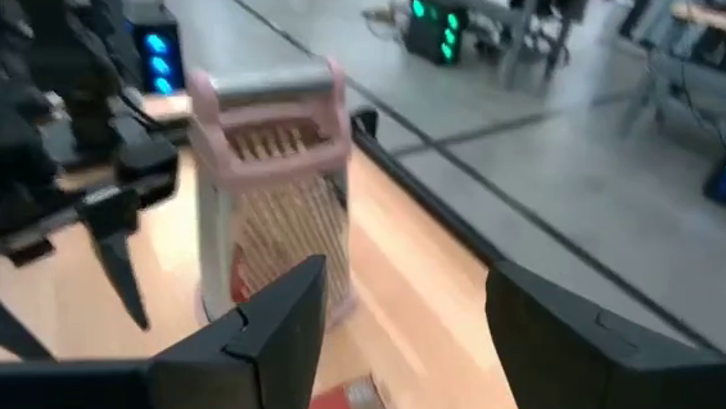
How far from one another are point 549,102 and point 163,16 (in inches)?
106.31

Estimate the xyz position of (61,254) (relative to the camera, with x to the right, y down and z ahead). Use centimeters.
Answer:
(-32.8, 5.4, 45.6)

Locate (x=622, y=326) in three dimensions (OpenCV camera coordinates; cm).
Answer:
(4.2, 2.0, 6.7)

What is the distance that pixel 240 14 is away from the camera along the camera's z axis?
13.170 ft

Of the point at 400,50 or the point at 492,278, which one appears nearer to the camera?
the point at 492,278

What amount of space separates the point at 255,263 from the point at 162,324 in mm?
143

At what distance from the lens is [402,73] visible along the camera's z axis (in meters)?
3.332

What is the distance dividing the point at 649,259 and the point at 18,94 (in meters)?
2.222

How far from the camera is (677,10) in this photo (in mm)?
2331

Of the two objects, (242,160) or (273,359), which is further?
(242,160)

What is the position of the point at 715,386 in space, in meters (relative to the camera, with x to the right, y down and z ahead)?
(0.037, 0.019, 0.043)

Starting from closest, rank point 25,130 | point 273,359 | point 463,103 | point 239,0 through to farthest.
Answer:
1. point 273,359
2. point 25,130
3. point 463,103
4. point 239,0

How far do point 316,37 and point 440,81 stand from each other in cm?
131.7

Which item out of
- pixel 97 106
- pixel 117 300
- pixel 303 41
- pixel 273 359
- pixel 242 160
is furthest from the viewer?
pixel 303 41

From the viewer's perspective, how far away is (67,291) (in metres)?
0.421

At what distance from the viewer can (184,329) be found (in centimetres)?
40.2

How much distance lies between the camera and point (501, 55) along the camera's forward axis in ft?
12.788

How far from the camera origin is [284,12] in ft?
14.433

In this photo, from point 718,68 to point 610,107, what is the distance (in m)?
0.836

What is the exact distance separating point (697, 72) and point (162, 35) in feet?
10.130

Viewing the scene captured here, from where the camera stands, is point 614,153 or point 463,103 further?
point 463,103

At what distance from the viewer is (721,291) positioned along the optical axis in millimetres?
1726

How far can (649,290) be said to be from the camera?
169.1cm
